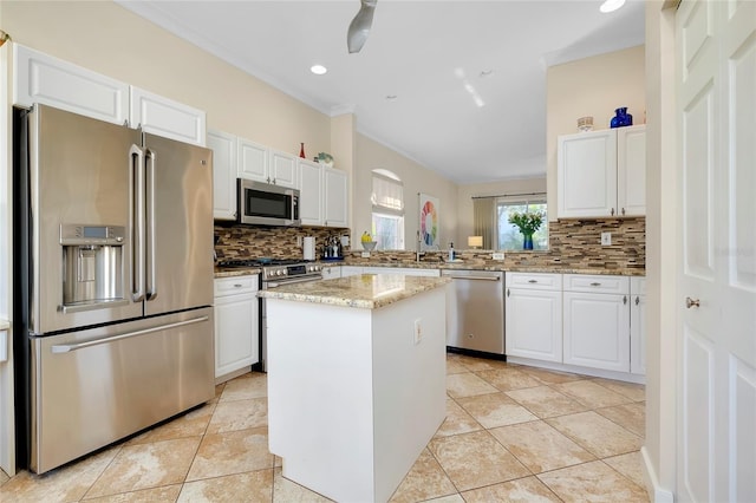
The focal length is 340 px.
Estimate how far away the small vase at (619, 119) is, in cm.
289.1
